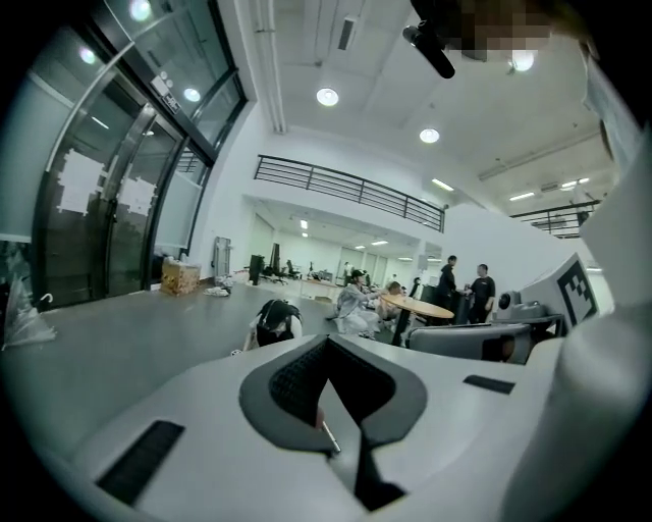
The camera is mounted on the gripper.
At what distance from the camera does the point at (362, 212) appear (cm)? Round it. Roughly 412cm.
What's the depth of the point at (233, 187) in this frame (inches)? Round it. Roughly 122in.
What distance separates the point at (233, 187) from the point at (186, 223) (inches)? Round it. Roughly 55in.
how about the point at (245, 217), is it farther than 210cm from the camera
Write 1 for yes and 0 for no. 1
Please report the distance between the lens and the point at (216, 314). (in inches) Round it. Roughly 72in.
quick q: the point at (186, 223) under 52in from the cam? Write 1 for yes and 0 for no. 0
